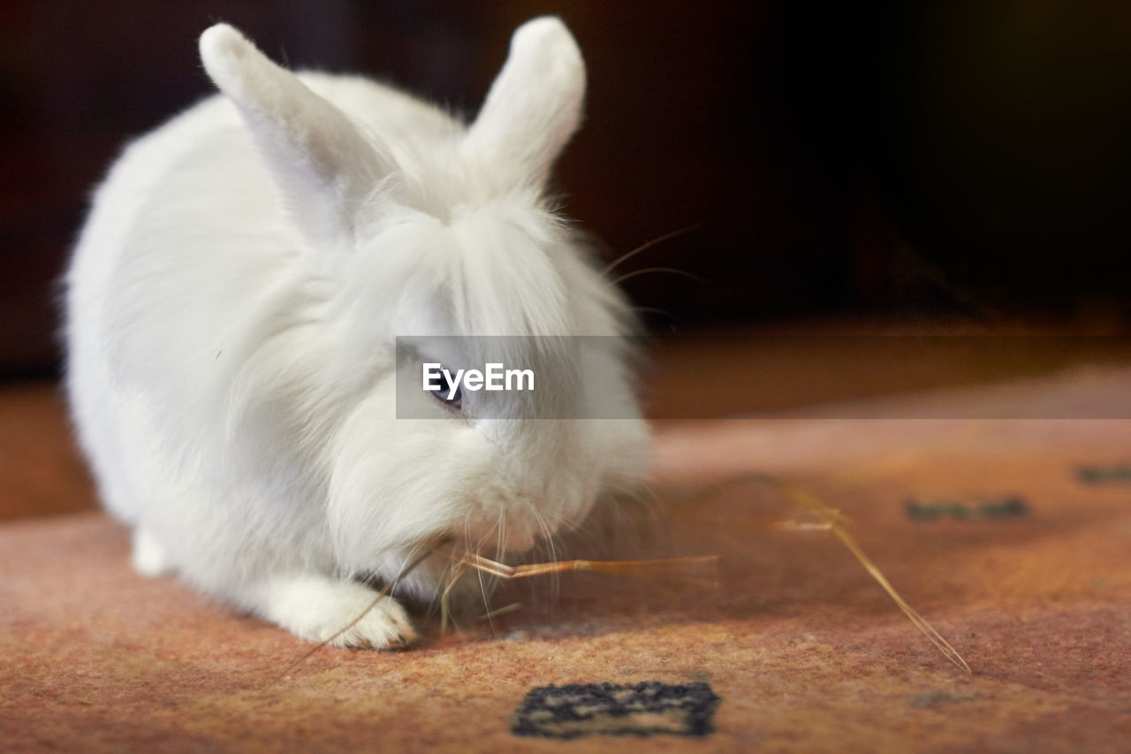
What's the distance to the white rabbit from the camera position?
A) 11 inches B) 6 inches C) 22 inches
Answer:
C
